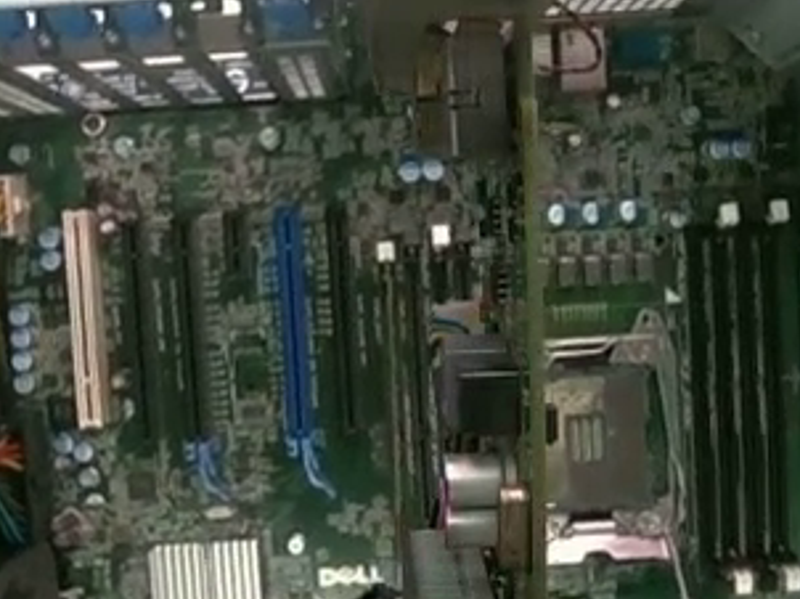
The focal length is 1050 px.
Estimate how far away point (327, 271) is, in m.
0.420
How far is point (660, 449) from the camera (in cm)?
42.6
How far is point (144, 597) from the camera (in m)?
0.424
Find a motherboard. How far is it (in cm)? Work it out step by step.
Location: (255, 287)
Edges: (15, 400), (799, 375)
Apparent size = sqrt((799 - 15)^2 + (400 - 375)^2) = 784 px
Actual size ≈ 31.8 cm
Depth = focal length * actual size / apparent size = 1050 * 31.8 / 784 = 42.6 cm
